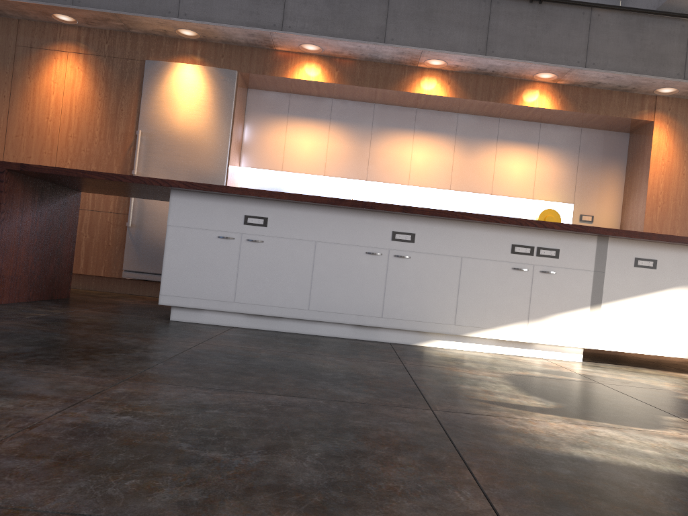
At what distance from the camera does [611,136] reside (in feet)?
22.8

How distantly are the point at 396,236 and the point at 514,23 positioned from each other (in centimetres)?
303

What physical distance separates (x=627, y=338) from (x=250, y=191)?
2.85 m

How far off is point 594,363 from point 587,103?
10.8 ft

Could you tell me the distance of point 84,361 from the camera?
2.38m

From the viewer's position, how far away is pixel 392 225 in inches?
164

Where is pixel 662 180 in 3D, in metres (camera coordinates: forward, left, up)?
(6.40, -3.15, 0.98)

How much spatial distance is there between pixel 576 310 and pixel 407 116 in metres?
3.49

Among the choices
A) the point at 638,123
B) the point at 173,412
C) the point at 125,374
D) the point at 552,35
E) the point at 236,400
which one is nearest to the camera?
the point at 173,412

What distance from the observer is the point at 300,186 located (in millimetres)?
7039

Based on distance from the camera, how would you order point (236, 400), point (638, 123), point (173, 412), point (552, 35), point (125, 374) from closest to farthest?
point (173, 412) → point (236, 400) → point (125, 374) → point (552, 35) → point (638, 123)

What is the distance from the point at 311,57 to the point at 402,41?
3.42ft

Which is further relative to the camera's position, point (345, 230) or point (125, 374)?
point (345, 230)

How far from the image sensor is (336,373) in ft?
8.93

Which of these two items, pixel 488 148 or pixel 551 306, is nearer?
pixel 551 306

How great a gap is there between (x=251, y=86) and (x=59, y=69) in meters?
1.96

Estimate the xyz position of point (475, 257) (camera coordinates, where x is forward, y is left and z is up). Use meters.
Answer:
(4.20, -0.75, 0.09)

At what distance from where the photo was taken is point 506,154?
6898 millimetres

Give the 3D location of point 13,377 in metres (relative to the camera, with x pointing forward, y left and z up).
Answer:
(1.97, 1.17, -0.35)

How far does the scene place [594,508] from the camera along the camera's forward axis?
1.32 metres

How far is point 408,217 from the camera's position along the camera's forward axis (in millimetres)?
4181

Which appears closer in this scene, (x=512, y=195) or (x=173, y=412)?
(x=173, y=412)

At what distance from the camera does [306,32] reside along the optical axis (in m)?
5.78
